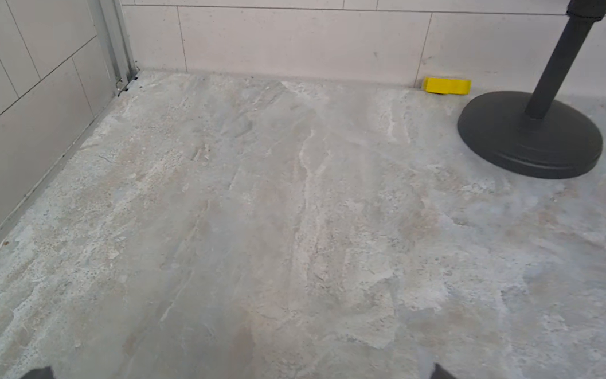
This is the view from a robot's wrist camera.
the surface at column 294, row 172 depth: 35.5 centimetres
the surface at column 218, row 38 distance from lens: 47.6 centimetres
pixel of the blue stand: no blue stand visible
